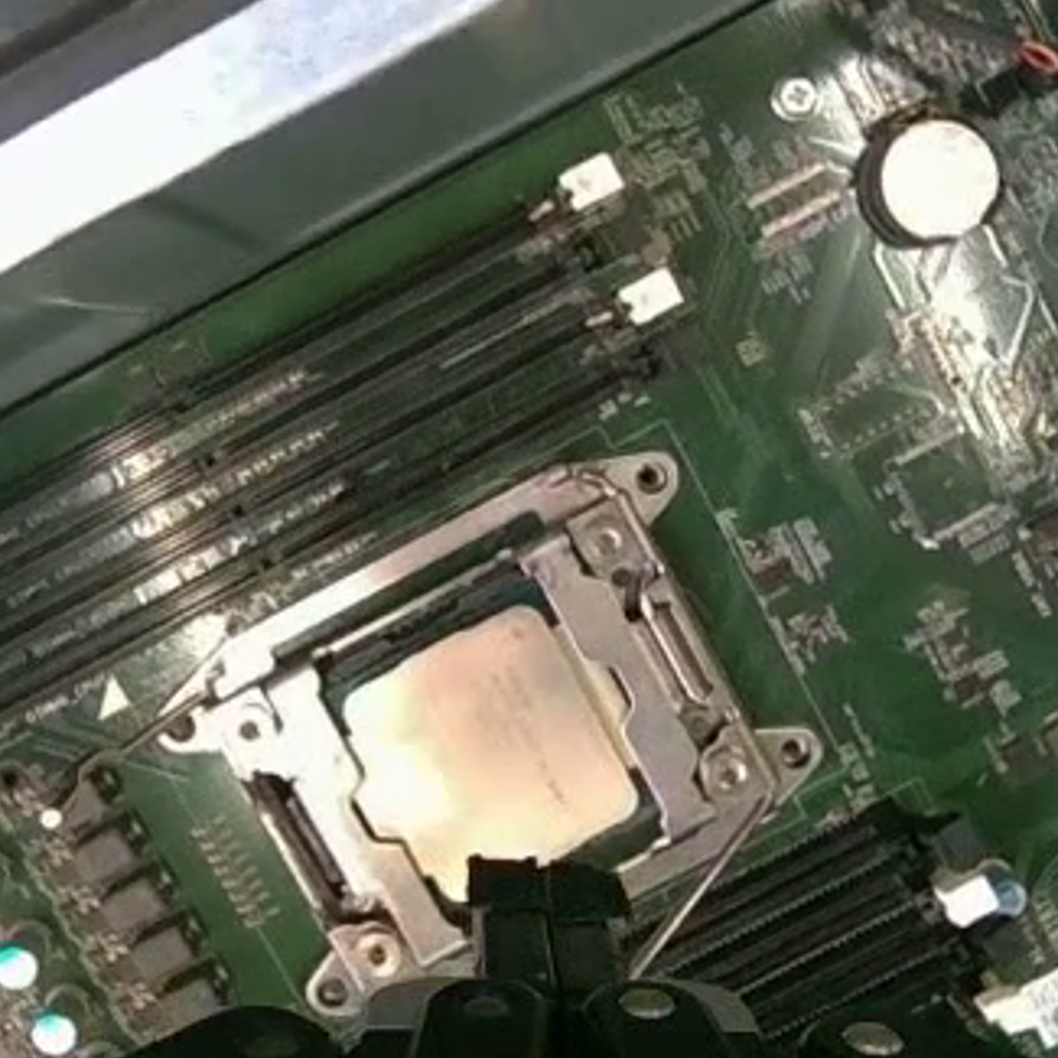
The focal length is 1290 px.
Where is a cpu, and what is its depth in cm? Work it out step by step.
Position in the image: (489, 750)
Opposite edges: (364, 816), (594, 701)
Span in pixels = sqrt((594 - 364)**2 + (816 - 701)**2) = 257 px
Physical span ~ 4.6 cm
Depth = focal length * physical span / span in pixels = 1290 * 4.6 / 257 = 23.1 cm
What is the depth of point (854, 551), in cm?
23.1
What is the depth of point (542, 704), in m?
0.22
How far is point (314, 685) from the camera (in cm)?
22.5
